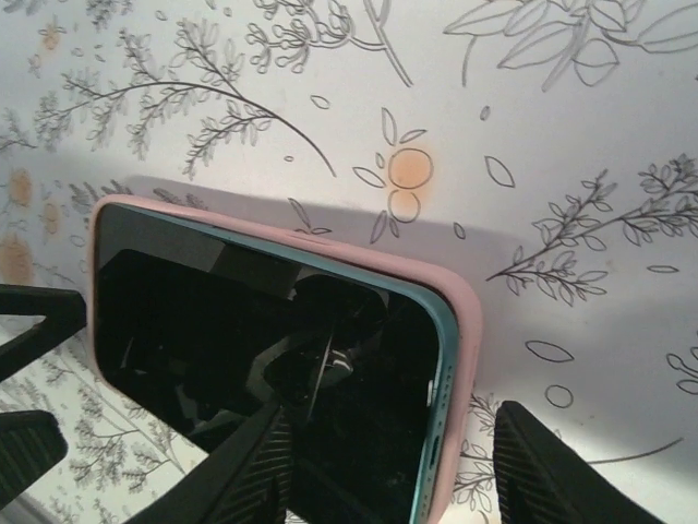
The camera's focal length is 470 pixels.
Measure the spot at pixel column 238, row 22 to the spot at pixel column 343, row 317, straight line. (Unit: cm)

10.2 cm.

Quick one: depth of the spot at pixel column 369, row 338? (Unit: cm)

11.4 cm.

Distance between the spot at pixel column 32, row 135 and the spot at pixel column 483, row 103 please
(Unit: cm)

20.6 cm.

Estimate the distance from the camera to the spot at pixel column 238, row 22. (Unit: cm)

15.1 cm.

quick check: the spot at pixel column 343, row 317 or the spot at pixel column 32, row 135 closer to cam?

The spot at pixel column 343, row 317.

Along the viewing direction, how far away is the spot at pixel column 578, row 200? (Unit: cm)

10.4 cm.

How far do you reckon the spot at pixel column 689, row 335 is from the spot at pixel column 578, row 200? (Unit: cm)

3.7 cm.

